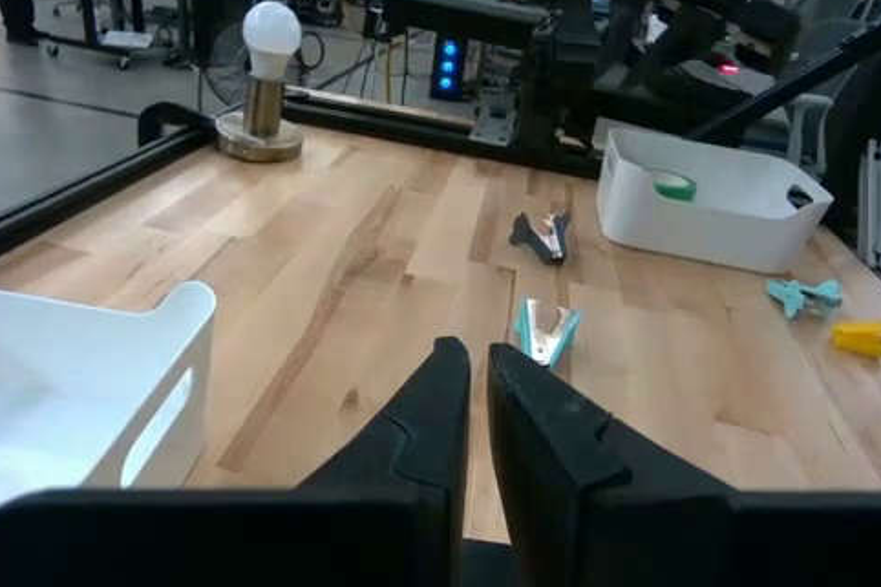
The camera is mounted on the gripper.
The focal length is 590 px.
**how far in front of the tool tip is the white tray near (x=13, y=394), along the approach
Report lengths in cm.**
~18 cm

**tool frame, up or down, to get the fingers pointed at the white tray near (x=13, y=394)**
Down

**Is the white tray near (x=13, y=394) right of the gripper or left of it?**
Left

